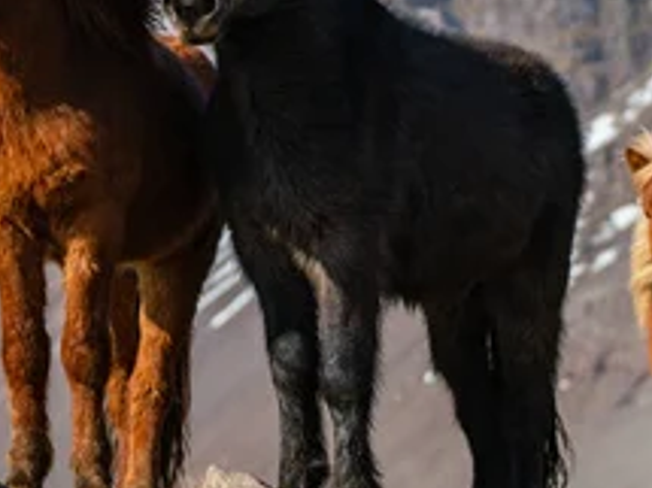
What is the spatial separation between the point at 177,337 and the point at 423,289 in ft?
4.99

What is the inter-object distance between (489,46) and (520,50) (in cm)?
35

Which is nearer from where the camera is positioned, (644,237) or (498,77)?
(498,77)

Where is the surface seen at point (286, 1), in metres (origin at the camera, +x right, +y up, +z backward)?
(-0.23, 1.41, -13.82)

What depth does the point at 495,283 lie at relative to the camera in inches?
611

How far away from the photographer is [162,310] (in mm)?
14378

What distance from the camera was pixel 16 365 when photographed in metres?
13.6

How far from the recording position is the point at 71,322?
43.8 feet

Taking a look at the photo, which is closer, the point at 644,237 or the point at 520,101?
the point at 520,101

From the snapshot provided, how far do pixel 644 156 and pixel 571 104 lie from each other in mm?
4113

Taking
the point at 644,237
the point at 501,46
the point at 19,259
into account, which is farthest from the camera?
the point at 644,237

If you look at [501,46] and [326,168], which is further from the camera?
[501,46]

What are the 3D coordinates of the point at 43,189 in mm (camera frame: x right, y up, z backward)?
(-1589, 309, -13443)

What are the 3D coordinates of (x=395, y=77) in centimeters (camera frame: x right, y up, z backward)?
(42, 100, -1424)

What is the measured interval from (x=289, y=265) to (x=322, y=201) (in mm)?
431

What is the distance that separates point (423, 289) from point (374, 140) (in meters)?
1.16

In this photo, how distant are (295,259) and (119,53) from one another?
5.77ft

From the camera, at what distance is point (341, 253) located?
13463 mm

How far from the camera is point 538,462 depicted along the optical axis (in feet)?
51.8

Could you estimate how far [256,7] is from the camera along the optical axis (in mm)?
13588

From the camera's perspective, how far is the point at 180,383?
47.6ft

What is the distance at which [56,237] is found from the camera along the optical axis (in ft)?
44.6

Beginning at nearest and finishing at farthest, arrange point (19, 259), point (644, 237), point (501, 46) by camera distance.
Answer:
1. point (19, 259)
2. point (501, 46)
3. point (644, 237)
